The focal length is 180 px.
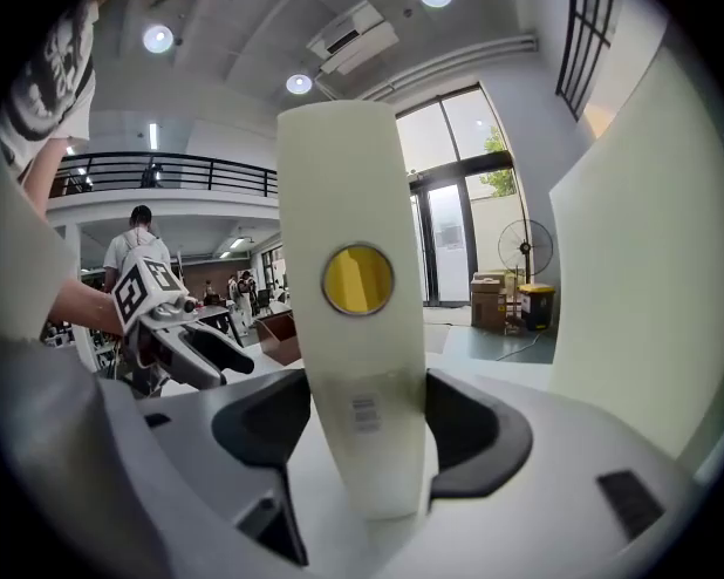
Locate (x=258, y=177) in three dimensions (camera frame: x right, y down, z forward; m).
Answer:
(-2.416, -2.555, 3.295)

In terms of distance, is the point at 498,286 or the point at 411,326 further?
the point at 498,286

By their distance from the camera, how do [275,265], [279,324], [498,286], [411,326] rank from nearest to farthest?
[411,326]
[279,324]
[498,286]
[275,265]

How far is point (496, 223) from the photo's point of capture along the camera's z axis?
7.941 feet

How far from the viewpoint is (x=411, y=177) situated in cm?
308.0

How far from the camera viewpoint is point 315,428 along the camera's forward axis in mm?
240

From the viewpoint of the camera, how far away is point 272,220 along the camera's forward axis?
3.588 m

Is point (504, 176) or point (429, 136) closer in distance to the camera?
point (504, 176)

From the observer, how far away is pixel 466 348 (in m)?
1.725

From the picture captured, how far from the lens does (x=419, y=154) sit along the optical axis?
2.918 meters

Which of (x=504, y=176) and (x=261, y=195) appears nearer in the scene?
(x=504, y=176)

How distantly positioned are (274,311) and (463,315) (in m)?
2.688

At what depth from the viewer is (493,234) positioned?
2481mm

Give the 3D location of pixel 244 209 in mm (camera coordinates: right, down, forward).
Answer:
(-2367, -1579, 2952)

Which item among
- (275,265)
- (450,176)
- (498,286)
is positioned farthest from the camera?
(275,265)

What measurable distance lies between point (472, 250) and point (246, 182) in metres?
4.827

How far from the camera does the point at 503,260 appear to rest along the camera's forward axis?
2.350m

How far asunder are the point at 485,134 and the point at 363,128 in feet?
13.250

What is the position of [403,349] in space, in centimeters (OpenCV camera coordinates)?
(1.7, 2.5, 6.9)

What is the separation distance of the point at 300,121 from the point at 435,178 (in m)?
3.698

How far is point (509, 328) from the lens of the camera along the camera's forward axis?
1857 millimetres

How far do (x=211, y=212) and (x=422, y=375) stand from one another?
390.3 cm
